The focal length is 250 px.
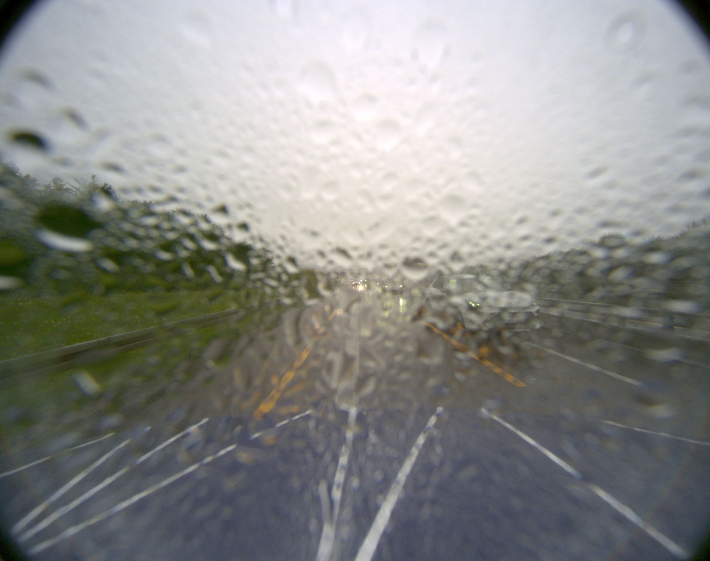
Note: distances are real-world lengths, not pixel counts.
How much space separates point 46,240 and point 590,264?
67.3 m

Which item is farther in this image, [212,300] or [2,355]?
[212,300]

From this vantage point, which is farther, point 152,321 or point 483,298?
point 152,321

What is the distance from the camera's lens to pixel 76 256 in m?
23.0

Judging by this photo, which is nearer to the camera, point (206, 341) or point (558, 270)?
point (206, 341)

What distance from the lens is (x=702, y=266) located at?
1050 inches

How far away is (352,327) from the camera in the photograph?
848cm

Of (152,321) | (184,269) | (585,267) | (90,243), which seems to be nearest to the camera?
(152,321)

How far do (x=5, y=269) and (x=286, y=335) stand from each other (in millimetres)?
27712

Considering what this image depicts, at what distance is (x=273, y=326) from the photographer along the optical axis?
30.2 ft

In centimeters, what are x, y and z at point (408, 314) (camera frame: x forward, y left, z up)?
(1113, -232, -140)

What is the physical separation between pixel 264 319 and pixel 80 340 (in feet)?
17.1

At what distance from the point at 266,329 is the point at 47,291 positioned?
84.7ft

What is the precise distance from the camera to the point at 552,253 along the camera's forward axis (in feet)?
173

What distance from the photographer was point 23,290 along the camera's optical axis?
19.8 metres

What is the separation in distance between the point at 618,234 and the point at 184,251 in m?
67.5

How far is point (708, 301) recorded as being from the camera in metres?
9.03

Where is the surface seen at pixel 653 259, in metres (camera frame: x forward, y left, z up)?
(31.36, -37.38, 3.01)

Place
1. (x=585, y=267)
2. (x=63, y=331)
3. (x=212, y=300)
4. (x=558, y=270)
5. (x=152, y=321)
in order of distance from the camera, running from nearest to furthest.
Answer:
(x=63, y=331)
(x=152, y=321)
(x=212, y=300)
(x=585, y=267)
(x=558, y=270)

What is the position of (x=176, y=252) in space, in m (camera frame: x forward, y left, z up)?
(33.21, 23.96, 4.04)

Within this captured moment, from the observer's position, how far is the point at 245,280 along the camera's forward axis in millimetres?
44461

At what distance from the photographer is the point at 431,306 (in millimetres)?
8875

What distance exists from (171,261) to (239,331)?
3120cm
